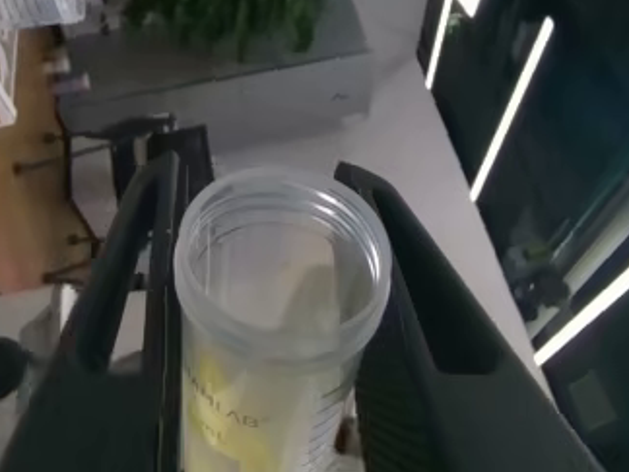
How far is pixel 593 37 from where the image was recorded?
4.067 meters

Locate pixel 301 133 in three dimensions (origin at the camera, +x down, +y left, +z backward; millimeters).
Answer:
(-611, 84, -3755)

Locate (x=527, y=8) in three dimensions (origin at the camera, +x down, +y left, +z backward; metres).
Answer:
(-1.545, -1.418, -4.483)

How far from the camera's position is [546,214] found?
4.942 m

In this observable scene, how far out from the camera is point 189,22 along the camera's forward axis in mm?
2873

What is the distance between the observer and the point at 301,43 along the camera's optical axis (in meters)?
3.175

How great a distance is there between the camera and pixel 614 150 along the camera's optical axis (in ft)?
13.750

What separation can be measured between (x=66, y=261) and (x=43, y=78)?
37.19 inches

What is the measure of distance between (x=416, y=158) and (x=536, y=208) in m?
1.652

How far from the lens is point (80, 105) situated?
319.3 centimetres

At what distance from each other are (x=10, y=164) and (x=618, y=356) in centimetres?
420.4

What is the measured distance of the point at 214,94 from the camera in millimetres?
3331

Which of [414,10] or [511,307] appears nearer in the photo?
[511,307]

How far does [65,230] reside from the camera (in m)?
2.991

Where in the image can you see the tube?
(272,338)

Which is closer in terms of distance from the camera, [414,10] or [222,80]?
[222,80]

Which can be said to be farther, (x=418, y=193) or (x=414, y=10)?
(x=414, y=10)

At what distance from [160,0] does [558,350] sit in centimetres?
414.7
